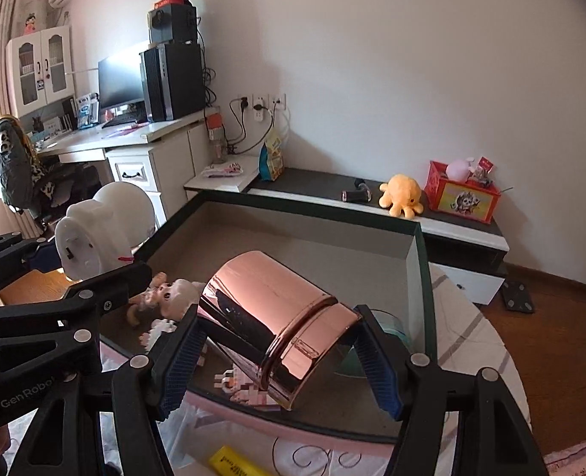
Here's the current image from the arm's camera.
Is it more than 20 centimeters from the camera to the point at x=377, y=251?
yes
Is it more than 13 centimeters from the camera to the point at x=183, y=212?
yes
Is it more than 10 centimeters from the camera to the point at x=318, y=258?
yes
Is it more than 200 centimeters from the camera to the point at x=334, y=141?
no
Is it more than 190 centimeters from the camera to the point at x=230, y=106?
no
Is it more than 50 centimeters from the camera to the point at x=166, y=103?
yes
